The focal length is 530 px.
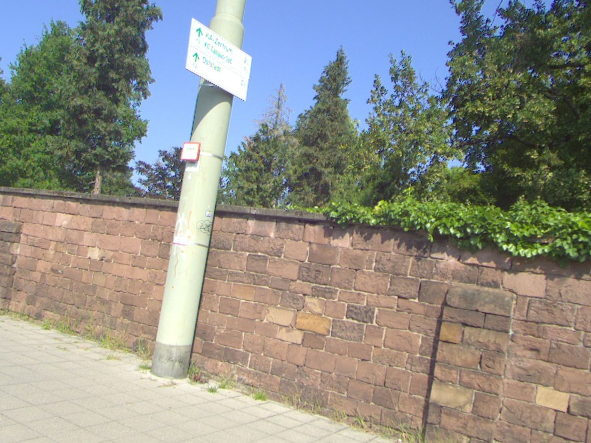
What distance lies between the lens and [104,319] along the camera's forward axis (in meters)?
6.99

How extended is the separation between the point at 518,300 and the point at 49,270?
6.53 metres

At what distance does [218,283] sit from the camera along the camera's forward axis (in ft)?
19.9

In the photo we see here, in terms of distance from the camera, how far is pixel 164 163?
64922mm

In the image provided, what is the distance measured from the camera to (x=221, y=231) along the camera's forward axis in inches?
244

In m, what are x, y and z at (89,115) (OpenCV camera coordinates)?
(-6.26, -3.09, 16.12)

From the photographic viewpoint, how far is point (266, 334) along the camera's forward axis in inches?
223

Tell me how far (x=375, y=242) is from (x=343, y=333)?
36.5 inches

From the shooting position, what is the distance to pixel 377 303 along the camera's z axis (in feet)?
16.6

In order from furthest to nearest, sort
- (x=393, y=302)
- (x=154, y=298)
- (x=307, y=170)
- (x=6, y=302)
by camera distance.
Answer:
(x=307, y=170) > (x=6, y=302) > (x=154, y=298) > (x=393, y=302)

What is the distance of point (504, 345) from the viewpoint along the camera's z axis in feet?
14.3

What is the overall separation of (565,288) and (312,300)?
7.56ft

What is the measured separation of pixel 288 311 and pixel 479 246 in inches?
80.1

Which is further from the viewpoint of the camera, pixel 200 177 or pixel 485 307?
pixel 200 177

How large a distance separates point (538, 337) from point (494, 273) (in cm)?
61

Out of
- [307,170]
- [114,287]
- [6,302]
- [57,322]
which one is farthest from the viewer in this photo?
[307,170]

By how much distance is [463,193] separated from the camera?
3334 centimetres

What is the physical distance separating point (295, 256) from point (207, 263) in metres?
1.08

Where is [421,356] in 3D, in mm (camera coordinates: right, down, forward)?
(1159, 1192, 4789)

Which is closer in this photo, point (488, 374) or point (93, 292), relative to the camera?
point (488, 374)

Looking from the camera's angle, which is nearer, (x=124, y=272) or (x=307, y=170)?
(x=124, y=272)

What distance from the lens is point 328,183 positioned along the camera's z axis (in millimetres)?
29369

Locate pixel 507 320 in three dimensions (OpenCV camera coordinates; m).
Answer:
(1.76, 0.79, 4.38)
